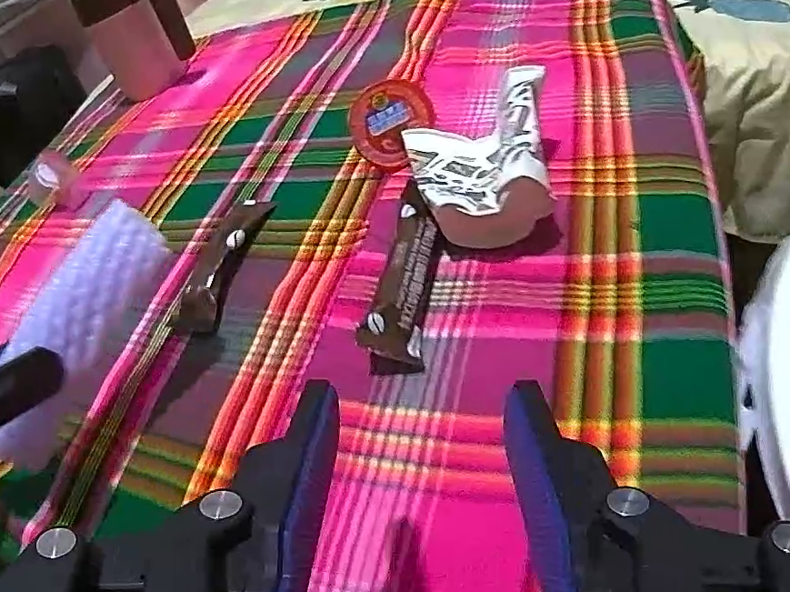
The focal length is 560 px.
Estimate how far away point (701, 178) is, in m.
0.237
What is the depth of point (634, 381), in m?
0.177
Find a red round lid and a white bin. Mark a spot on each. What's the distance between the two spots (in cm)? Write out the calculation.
Red round lid: at (395, 105), depth ≈ 28.1 cm
White bin: at (784, 339), depth ≈ 16.2 cm
Gap in the image plane ≈ 17.4 cm
Depth gap = 28.1 − 16.2 = 11.9 cm
Distance = √(gap in the image plane² + depth gap²) = √(17.4² + 11.9²) = 21.1 cm
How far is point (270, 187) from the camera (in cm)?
31.6
